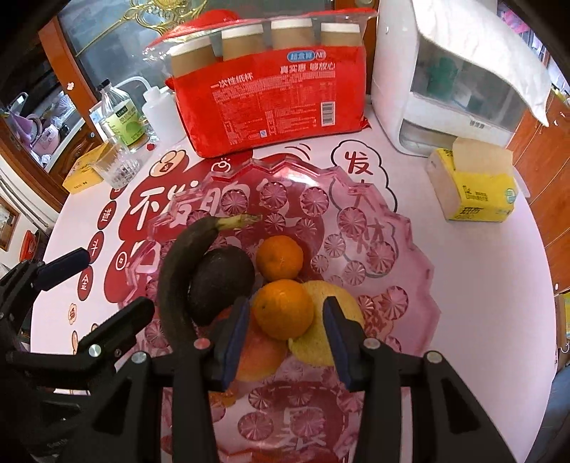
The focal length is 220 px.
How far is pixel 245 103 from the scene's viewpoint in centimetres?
23.9

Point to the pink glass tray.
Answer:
(406, 228)

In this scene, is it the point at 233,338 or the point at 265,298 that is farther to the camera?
the point at 265,298

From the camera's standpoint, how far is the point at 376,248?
0.184m

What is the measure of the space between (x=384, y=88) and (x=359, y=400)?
40.2cm

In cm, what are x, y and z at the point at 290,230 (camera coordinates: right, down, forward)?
(0.5, -1.6, 22.7)

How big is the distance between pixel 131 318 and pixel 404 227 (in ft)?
0.664

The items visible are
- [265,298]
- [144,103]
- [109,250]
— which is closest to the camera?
[265,298]

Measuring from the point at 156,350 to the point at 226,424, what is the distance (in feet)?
0.300

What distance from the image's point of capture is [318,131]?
30.0cm

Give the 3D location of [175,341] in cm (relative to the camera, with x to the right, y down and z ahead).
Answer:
(-9.1, 7.8, 14.9)

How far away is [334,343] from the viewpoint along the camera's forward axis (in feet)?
0.286

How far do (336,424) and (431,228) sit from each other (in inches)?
9.83

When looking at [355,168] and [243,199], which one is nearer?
[243,199]

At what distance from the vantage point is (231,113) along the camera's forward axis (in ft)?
0.811

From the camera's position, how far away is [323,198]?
0.683 ft

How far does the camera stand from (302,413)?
0.163 metres

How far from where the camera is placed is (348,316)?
5.52 inches
